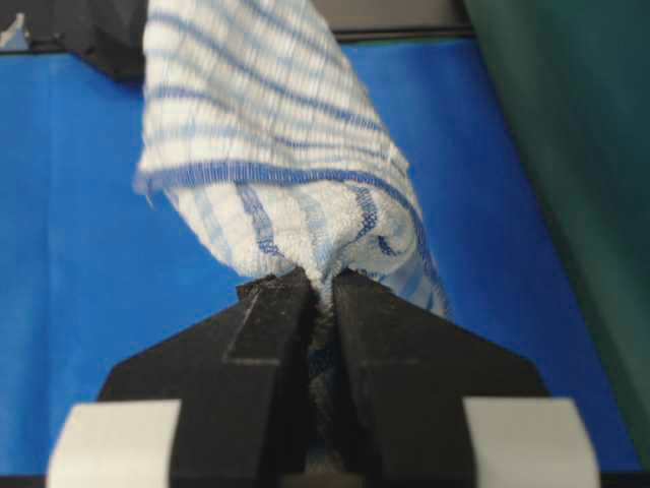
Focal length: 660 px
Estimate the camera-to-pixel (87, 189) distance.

410 millimetres

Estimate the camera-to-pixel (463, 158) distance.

445 millimetres

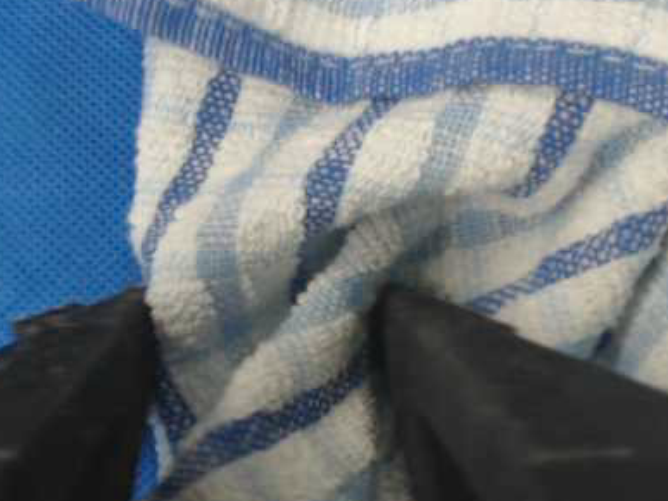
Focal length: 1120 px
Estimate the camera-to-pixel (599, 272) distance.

162 millimetres

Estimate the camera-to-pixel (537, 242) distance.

162 millimetres

